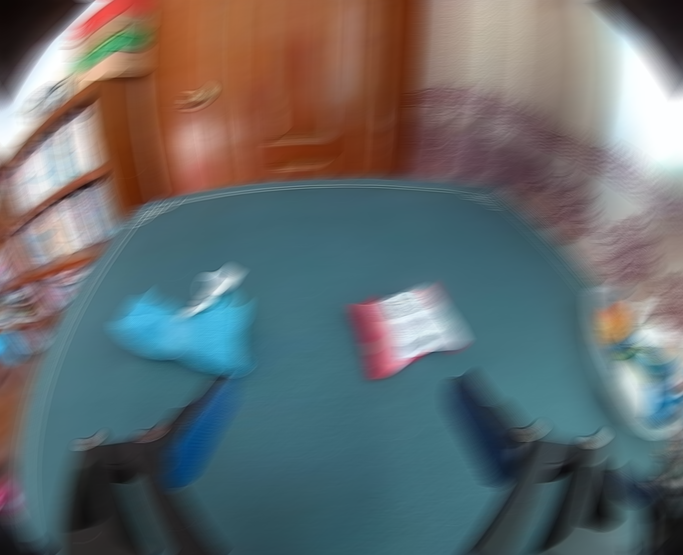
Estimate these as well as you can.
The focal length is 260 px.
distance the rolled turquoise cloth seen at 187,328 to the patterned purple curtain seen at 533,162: 66 cm
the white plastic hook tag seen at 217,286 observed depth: 17 cm
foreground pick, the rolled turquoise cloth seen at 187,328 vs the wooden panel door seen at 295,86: the rolled turquoise cloth
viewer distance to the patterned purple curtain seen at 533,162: 41 cm
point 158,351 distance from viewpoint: 16 cm
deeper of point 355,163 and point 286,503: point 355,163
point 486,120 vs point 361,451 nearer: point 361,451
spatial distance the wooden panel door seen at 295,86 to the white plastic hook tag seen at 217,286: 71 cm
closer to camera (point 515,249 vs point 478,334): point 478,334
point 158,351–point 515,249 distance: 42 cm
